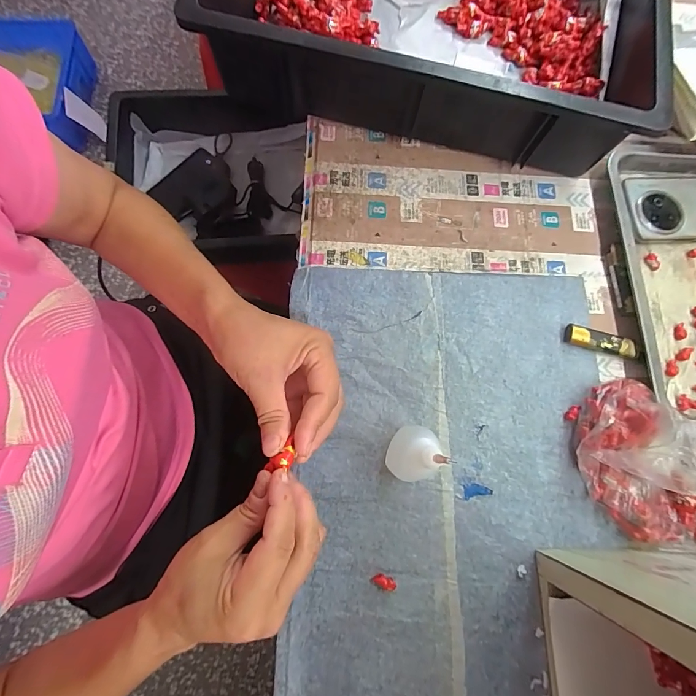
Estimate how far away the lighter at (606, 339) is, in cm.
35.9
